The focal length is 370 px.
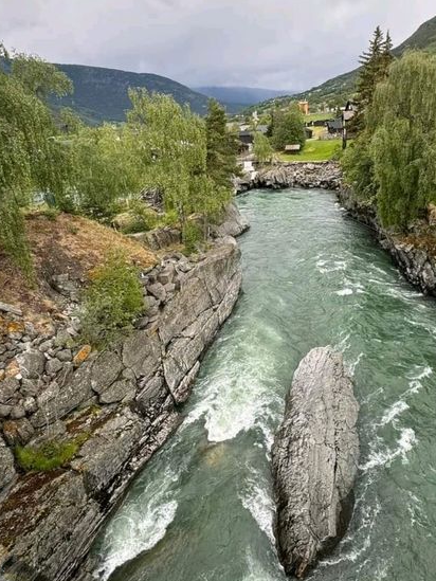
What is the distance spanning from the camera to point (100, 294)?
13.9 m

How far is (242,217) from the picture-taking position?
39094 millimetres

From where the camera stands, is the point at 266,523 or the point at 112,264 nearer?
the point at 266,523

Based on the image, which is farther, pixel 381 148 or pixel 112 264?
pixel 381 148

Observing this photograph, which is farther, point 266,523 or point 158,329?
point 158,329

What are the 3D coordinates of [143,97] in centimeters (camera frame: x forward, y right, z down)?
(2279, -442, -1159)

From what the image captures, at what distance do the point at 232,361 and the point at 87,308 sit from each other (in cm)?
709

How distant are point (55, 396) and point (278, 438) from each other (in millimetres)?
7297

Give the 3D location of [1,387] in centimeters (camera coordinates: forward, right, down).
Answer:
(1046, -586, 266)

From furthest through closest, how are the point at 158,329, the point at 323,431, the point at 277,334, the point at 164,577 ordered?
the point at 277,334, the point at 158,329, the point at 323,431, the point at 164,577

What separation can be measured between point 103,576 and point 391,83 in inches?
1247

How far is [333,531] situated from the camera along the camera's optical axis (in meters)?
9.89

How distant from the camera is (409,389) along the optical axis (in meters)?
14.8

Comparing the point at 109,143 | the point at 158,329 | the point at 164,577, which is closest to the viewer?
the point at 164,577

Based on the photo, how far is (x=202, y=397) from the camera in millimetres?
15583

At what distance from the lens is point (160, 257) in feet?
62.8

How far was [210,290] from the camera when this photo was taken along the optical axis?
19567 millimetres

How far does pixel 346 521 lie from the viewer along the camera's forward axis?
34.1ft

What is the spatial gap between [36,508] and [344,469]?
8640 millimetres

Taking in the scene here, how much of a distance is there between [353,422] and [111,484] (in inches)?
330

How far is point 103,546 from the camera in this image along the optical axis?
1066 cm

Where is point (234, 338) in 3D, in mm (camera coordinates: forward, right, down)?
(19172, 904, 2484)

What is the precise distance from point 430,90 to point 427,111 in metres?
1.31
